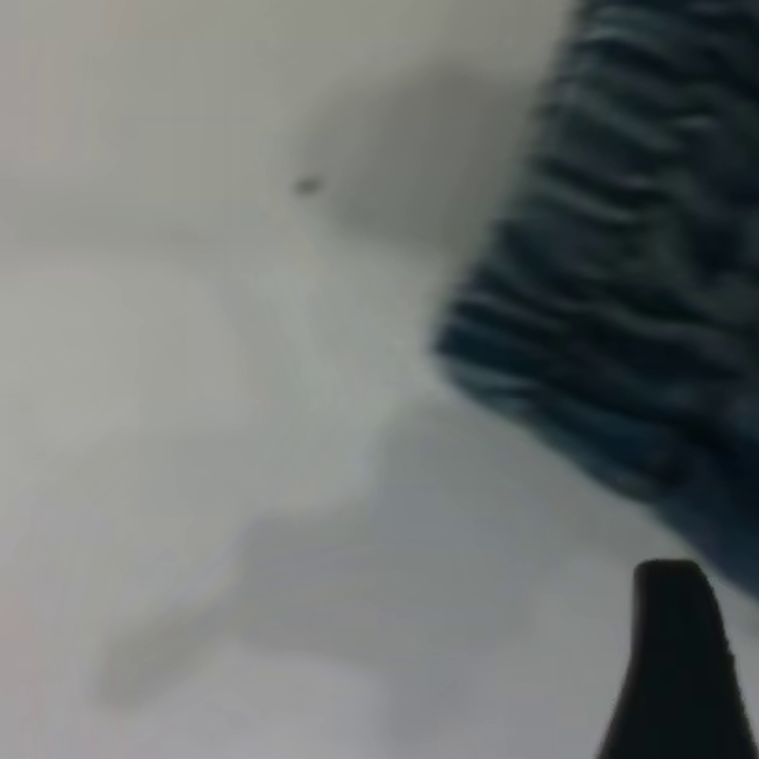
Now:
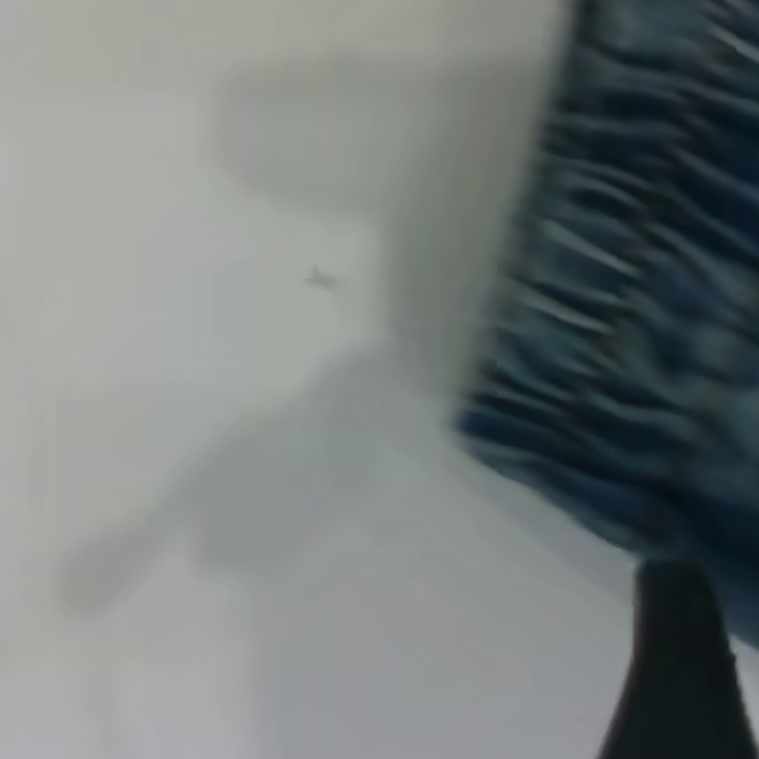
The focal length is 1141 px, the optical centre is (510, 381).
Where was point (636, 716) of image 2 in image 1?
on the gripper
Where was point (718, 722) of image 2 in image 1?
on the gripper
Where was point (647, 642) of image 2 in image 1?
on the gripper
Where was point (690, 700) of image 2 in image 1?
on the gripper
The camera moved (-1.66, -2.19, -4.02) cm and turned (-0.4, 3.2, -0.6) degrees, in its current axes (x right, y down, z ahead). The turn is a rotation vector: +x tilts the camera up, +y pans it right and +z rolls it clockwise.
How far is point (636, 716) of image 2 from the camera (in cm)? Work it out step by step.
In image 1: it moves with the camera, so can't triangulate
Depth by eye ≈ 9.4 cm
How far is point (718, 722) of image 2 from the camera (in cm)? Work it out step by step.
In image 1: it moves with the camera, so can't triangulate
Depth by eye ≈ 9.3 cm
